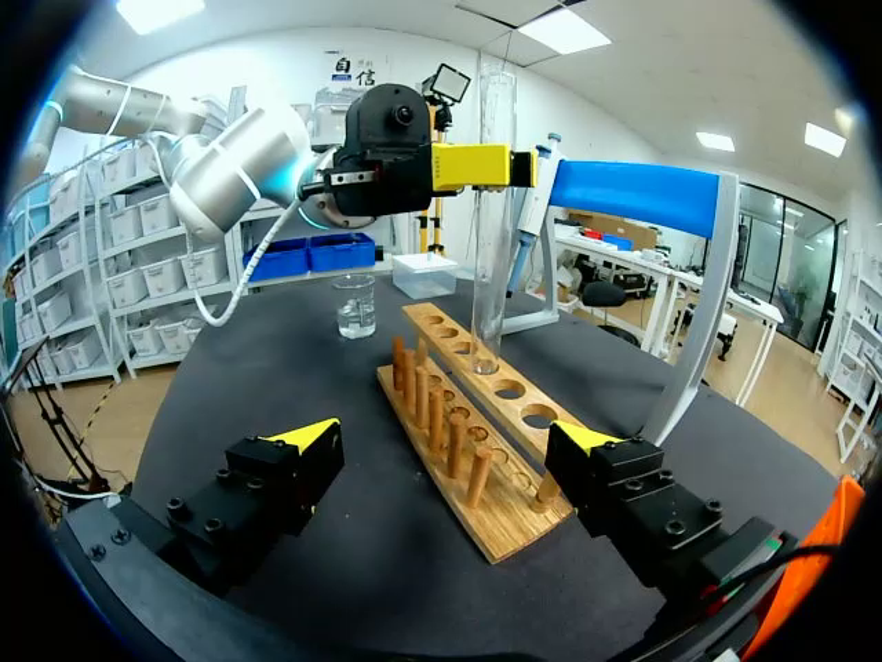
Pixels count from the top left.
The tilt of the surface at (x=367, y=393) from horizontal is 0°.
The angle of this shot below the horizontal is 26°.
